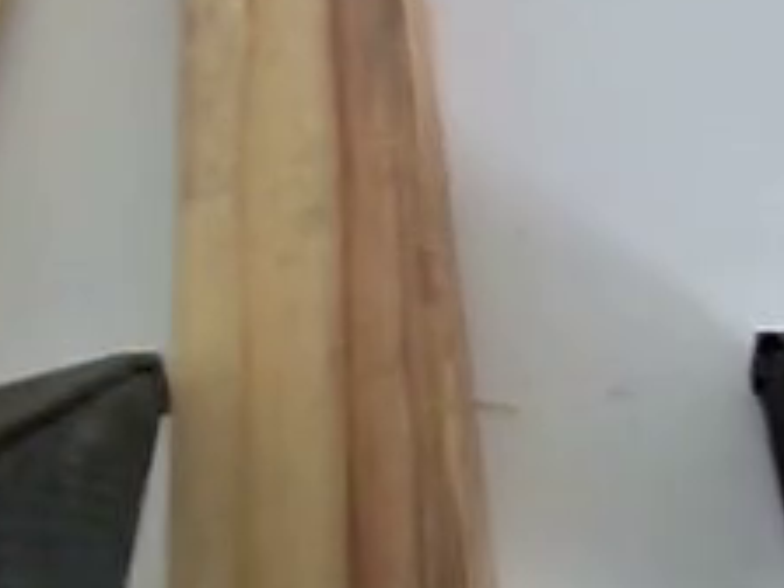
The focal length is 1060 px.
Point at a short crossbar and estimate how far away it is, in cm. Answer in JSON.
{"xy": [327, 484], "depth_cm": 9.4}
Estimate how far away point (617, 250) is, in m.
0.110
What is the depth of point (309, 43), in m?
0.113
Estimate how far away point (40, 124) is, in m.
0.132
